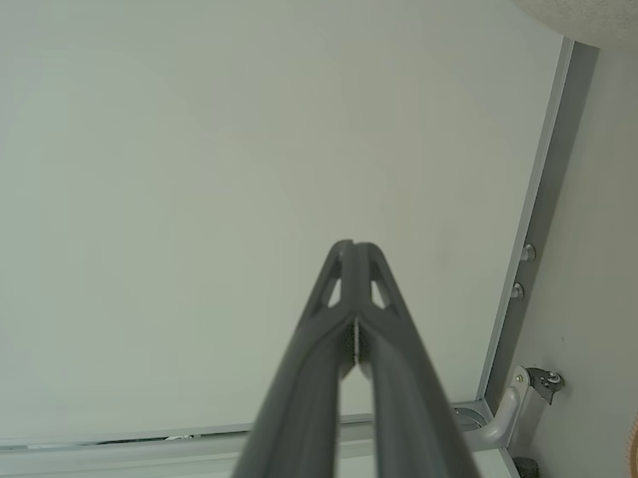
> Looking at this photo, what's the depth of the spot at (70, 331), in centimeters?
79.9
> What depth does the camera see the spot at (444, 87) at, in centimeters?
62.2
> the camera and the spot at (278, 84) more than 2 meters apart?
No.
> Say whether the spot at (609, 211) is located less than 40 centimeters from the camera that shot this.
No.
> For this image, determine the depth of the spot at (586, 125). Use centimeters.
66.7
